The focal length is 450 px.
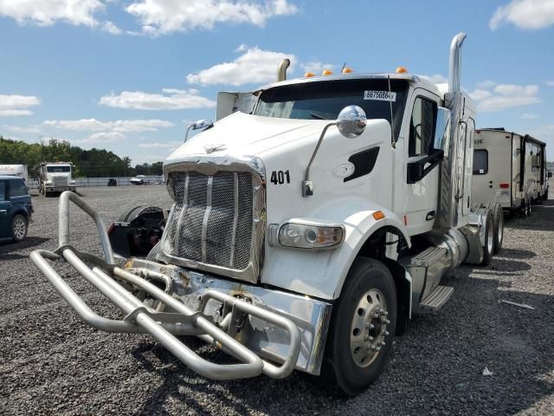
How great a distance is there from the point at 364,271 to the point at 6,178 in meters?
11.8

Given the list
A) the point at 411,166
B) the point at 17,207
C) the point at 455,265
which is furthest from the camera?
the point at 17,207

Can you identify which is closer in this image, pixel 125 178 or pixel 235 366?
pixel 235 366

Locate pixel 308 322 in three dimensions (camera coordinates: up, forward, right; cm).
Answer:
(-75, 294, 21)

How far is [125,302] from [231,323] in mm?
718

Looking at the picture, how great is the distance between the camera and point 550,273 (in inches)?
299

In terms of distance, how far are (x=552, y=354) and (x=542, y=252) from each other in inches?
245

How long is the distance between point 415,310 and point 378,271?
1.24 meters

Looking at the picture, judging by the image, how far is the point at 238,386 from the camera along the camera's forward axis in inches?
142

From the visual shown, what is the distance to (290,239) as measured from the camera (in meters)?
3.21

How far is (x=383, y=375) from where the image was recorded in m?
3.79

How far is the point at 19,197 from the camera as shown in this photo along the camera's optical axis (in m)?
12.2

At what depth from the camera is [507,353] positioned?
4.31m

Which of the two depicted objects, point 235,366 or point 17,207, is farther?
point 17,207

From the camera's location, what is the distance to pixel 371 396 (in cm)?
344

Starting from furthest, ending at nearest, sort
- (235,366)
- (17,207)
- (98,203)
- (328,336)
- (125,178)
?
(125,178) > (98,203) > (17,207) > (328,336) > (235,366)

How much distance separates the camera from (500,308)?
571cm

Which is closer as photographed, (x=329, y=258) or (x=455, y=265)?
(x=329, y=258)

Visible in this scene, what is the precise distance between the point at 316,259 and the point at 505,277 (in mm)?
5535

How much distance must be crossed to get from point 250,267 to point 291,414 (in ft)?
3.55

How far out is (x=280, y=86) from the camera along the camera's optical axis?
505cm

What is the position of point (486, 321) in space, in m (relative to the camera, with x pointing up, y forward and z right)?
(-1.32, 5.24, 2.45)

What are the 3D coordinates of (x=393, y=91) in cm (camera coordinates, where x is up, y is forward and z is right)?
(119, 458, 119)
